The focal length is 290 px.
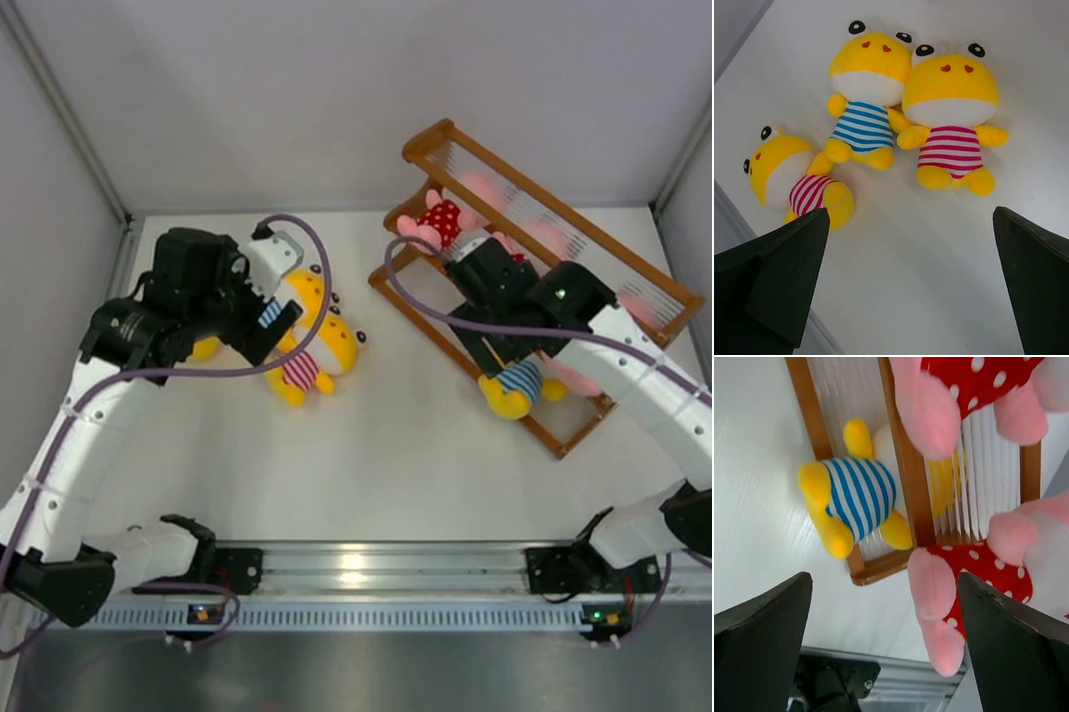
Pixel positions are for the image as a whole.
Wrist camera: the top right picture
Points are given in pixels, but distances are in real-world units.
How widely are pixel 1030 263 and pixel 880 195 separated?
36.4 cm

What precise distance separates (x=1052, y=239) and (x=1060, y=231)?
1.074ft

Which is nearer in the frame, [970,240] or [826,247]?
[970,240]

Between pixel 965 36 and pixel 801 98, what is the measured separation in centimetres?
28.5

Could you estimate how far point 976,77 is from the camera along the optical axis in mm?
334

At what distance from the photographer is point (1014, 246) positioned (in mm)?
116

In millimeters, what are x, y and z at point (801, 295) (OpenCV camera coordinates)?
(-36, 46, 115)

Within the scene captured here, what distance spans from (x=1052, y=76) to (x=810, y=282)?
38.7cm

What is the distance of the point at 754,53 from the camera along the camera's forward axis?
534 millimetres

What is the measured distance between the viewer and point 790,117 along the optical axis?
1.678 feet

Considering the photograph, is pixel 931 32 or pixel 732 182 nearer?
pixel 931 32

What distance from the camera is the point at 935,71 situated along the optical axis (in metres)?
0.34

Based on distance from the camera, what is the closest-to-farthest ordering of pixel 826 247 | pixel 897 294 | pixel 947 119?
pixel 947 119 → pixel 897 294 → pixel 826 247

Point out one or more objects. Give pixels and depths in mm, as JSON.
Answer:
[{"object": "blue-striped shirt", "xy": [863, 111], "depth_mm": 392}, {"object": "pink-striped shirt", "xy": [950, 151], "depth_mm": 349}]

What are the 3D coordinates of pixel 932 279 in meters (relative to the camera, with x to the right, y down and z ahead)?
(0.062, 0.154, 0.433)

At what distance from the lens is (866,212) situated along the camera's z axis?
1.534ft

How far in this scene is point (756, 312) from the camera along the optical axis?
0.08m

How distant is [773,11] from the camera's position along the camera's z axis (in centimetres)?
51.6
